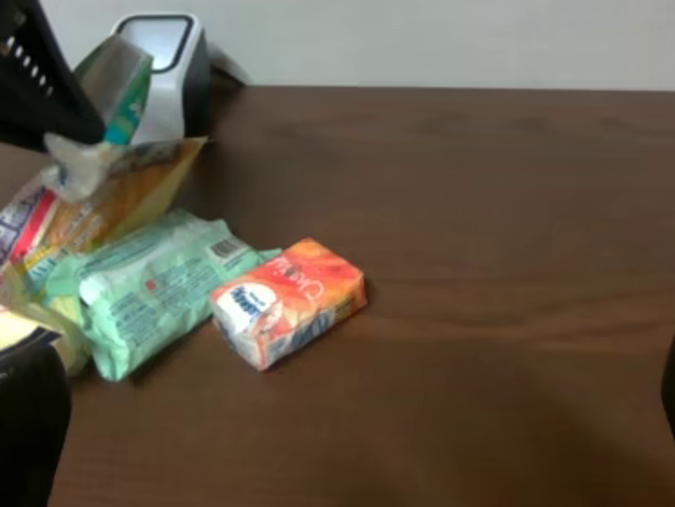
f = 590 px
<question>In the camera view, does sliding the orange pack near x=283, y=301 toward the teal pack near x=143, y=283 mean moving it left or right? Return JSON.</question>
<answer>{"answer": "left"}</answer>
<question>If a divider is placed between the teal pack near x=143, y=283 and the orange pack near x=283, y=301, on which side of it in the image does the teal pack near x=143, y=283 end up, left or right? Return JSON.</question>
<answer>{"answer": "left"}</answer>
